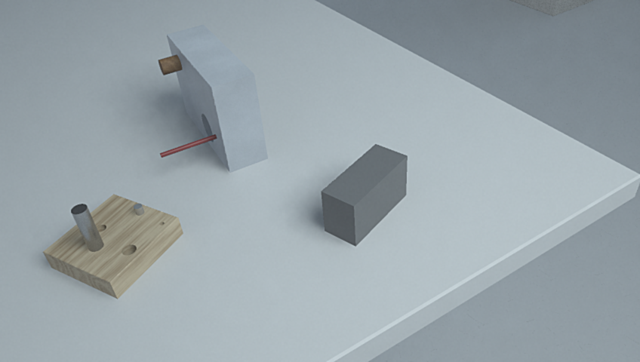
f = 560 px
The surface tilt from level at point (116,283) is 90°.
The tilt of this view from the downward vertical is 51°.
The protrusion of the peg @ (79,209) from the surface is 0.04 metres.
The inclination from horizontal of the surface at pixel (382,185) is 89°.
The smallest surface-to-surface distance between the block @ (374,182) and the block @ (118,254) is 0.13 metres.
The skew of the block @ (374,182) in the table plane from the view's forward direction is 42°.
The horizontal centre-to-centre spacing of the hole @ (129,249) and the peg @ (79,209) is 0.03 metres.
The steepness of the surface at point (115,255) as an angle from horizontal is 0°.
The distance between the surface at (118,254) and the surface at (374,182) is 0.23 metres.
